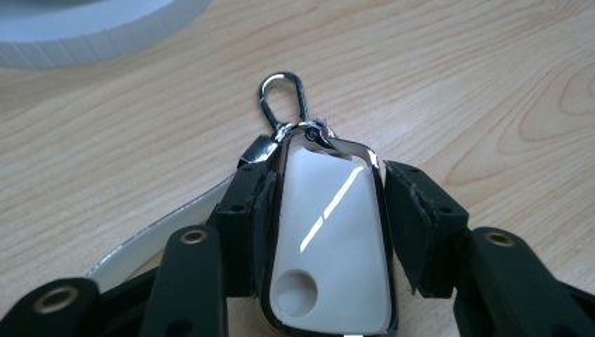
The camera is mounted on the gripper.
Prompt: How far is the table at (491, 84) to the spot at pixel (424, 218) (centimetres)? Roughly is fine. Leave out the unit.
Response: 12

Prompt: How far is the spot at pixel (326, 267) to the spot at pixel (473, 256) (centimetres)? Roughly is fine. Leave out the unit.
Response: 3

Prompt: How far is the spot at pixel (407, 131) to the spot at pixel (476, 235) (centimetres)? Roughly is fine. Leave out the unit.
Response: 8

Prompt: How far is the spot at pixel (515, 129) to the spot at pixel (452, 323) (centimetres)? Roughly is fine. Leave out the unit.
Response: 9

Prompt: Depth of the table at (491, 84) from the viewer (centimetres)? Roughly is fine. Leave out the unit.
Response: 15

Prompt: Out of the spot at pixel (515, 129) and the spot at pixel (452, 323), which one is the farther away?
Response: spot at pixel (515, 129)

